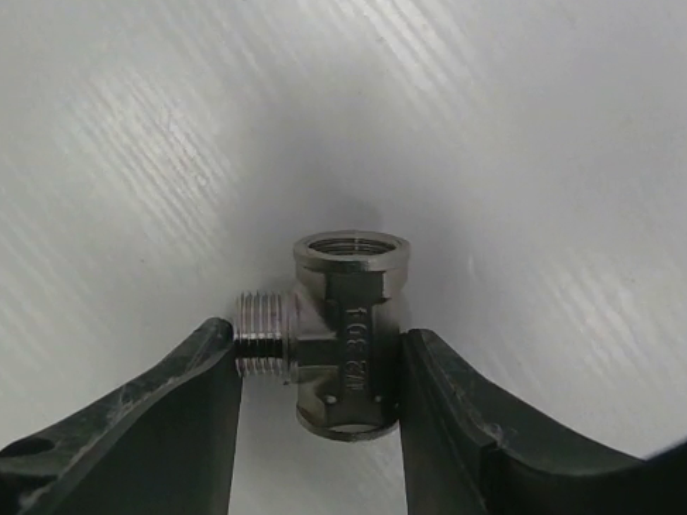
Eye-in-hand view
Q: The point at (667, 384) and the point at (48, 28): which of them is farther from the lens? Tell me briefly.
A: The more distant is the point at (667, 384).
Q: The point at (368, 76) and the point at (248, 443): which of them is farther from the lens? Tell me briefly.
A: The more distant is the point at (248, 443).
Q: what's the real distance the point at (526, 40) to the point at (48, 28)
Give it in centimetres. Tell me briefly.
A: 10.7 centimetres or so.
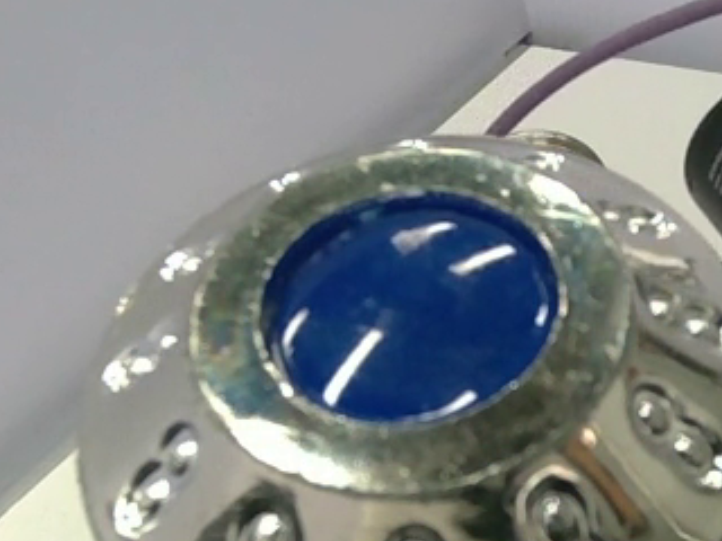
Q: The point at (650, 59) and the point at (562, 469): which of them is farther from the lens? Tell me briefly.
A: The more distant is the point at (650, 59).
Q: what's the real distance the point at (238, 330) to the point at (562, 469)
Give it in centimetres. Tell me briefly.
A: 2.6 centimetres or so.
